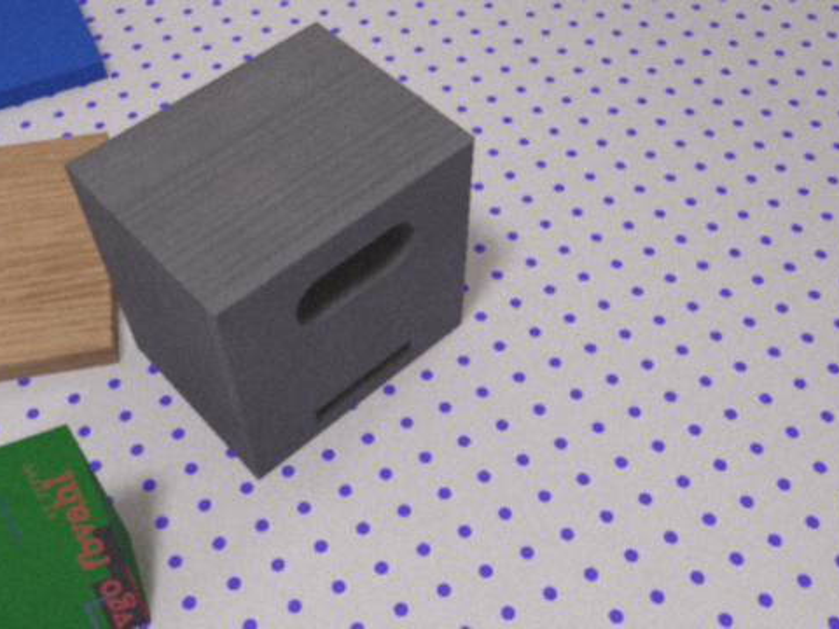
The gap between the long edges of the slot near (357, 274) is 0.7 inches.
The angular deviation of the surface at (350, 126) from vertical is 90°.
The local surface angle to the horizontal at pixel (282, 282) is 89°.
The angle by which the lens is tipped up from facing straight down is 36°.
